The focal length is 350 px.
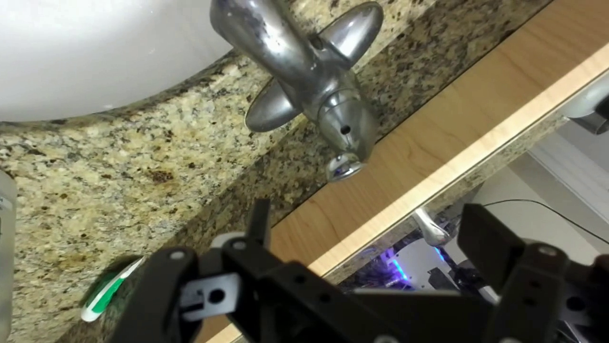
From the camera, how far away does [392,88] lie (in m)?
0.326

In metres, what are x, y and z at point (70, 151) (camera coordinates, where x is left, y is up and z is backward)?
(0.193, 0.018, -0.288)

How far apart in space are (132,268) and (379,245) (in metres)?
0.572

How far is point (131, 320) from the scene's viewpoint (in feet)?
0.268

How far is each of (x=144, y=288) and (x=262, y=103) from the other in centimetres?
25.2

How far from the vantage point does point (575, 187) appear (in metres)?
1.631

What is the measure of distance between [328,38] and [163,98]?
0.149 metres

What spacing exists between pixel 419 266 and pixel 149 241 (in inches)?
35.91

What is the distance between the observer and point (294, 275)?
93mm

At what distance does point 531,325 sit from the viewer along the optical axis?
75mm

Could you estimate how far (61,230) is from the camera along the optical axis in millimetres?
348

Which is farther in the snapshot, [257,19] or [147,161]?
[147,161]

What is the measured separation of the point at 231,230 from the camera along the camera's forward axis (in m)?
0.387

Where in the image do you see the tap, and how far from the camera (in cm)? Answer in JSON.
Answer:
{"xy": [297, 71], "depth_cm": 22.4}

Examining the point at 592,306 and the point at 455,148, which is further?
the point at 455,148

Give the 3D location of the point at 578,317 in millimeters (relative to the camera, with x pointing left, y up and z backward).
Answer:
(-90, -47, -115)

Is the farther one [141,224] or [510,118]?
[141,224]

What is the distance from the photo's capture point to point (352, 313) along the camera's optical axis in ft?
0.253
